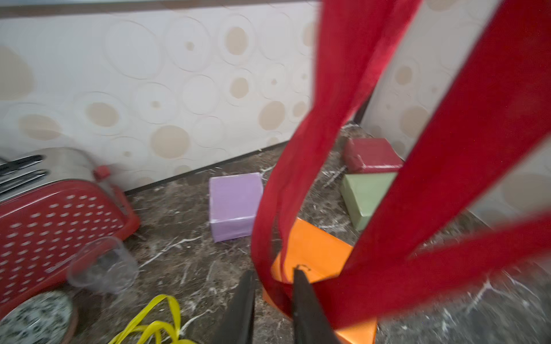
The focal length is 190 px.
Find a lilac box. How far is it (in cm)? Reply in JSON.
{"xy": [236, 191], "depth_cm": 47.8}
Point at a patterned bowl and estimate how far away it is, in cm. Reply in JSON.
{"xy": [50, 331], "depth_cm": 34.3}
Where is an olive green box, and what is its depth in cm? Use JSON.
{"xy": [364, 189], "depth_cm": 51.7}
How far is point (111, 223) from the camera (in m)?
0.420
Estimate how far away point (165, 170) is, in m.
0.611
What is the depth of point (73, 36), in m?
0.348
